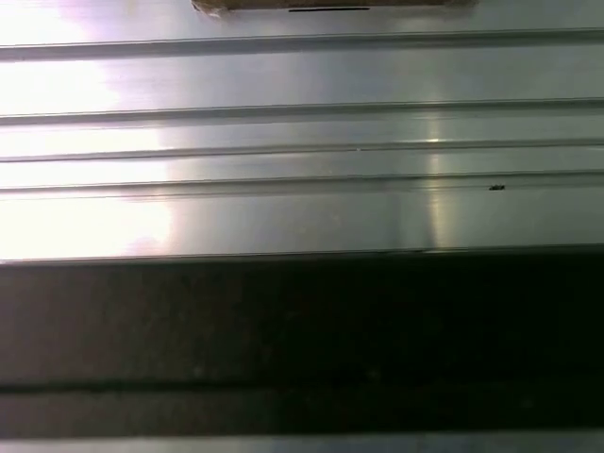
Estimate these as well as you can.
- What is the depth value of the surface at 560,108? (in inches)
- 8.2 inches
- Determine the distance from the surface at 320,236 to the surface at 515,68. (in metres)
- 0.144 metres
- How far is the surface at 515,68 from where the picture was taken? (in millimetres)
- 208 millimetres
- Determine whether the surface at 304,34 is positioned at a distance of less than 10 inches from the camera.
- yep
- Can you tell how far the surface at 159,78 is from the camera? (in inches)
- 8.2 inches
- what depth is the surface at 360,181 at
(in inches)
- 8.4 inches
